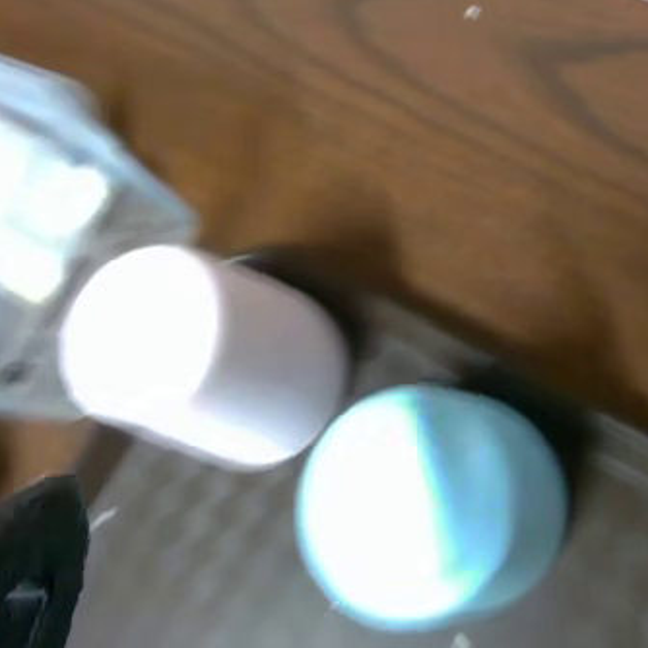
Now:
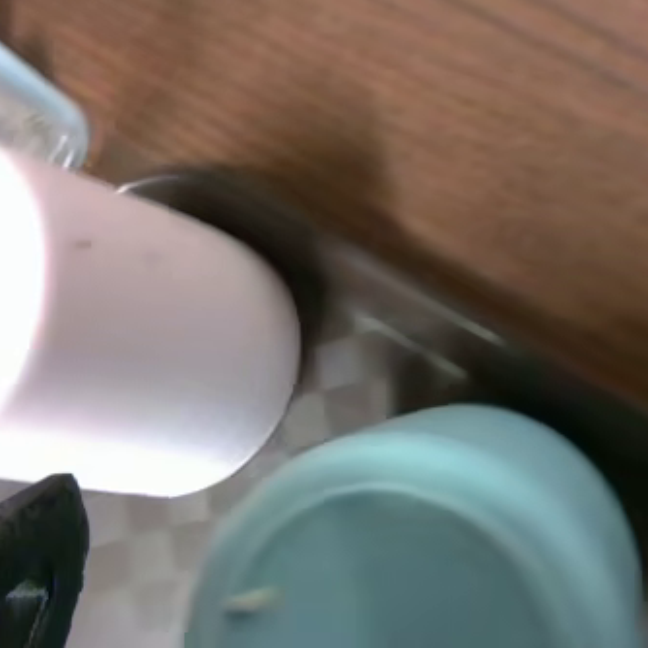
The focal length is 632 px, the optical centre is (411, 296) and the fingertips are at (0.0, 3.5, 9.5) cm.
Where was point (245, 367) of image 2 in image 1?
[311, 375]
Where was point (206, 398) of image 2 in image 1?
[294, 394]
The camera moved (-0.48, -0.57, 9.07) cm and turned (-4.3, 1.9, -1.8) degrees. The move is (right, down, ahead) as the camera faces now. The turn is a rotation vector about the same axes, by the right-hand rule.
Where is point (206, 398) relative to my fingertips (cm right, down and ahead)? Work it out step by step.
Same point in image 1: (294, 394)
Lens distortion: small
Without the rotation = (294, 394) rotated by (4.3, -1.9, 1.8) degrees = (271, 342)
Shift in x = 271 - 206 = 65 px
Pixels from centre = 271 - 411 = -140 px
Depth = (focal length × move right - pixels from centre × move ahead) / shift = (632 × (-0.48) - (-140) × 9.07) / 65 = (-303.36 - (-1269.8)) / 65 = 966.44 / 65 = 14.9 cm
Right of the camera = (x - centre x) × depth / focal length = (206 - 411) × 14.9 / 632 = -4.8 cm
Down from the camera = (y - centre y) × depth / focal length = (398 - 296) × 14.9 / 632 = 2.4 cm
Offset = (right, down, depth) - fingertips = (-4.8, 2.4, 14.9) - (0.0, 3.5, 9.5) = (-4.8, -1.1, 5.4) cm
Would the fingertips close on that exact spot? no
